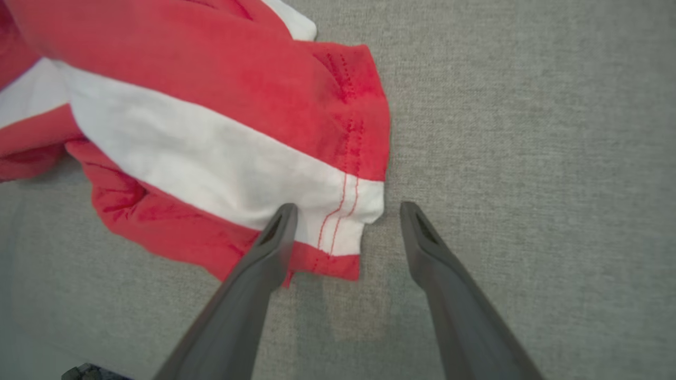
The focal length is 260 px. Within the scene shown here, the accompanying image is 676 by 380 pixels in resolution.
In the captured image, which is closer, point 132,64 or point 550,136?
point 132,64

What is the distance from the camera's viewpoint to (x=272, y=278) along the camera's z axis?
79 mm

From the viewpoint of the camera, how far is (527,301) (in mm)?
97

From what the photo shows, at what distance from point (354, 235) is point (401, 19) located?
10.7 centimetres

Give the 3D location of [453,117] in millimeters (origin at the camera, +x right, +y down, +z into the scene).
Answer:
(50, -32, 111)

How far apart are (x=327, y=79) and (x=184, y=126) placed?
0.056m

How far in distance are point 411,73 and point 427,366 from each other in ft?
0.413

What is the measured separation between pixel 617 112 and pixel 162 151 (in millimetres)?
174

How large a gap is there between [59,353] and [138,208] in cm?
13.6

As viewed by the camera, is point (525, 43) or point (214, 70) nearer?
point (214, 70)

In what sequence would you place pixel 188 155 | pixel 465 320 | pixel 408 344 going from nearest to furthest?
1. pixel 465 320
2. pixel 188 155
3. pixel 408 344

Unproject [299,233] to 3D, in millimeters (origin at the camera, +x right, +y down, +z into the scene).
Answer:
(-15, 17, 105)

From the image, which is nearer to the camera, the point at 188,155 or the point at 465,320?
the point at 465,320

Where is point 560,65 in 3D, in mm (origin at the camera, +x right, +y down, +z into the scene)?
(95, -54, 106)

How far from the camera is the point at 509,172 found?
103 millimetres

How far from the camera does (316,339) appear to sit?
0.372 feet

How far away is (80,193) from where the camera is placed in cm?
15.1

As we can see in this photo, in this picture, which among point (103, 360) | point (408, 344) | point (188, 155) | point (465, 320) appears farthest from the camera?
point (103, 360)

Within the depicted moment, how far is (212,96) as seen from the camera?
0.083 meters

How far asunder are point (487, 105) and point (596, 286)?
81 mm

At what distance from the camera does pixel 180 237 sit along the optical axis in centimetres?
10.2

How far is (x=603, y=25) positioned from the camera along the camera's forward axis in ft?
0.348

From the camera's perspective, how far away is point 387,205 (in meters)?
0.111
